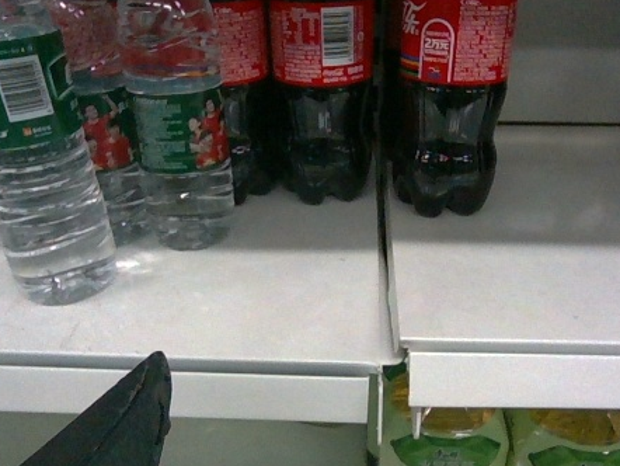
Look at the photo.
Checking: how far is pixel (356, 244) from my camera right now? (in cm) 41.6 cm
Checking: how far is pixel (466, 38) from my camera right now? (in cm) 36.2 cm
Checking: how far is pixel (150, 337) from my camera right now? (in cm) 33.5 cm
Checking: how far is pixel (58, 185) from my camera right now? (in cm) 32.4 cm
Checking: how far is pixel (243, 281) from my camera right now? (in cm) 38.0 cm
Checking: how far is pixel (348, 184) from my camera right now? (in cm) 46.3 cm
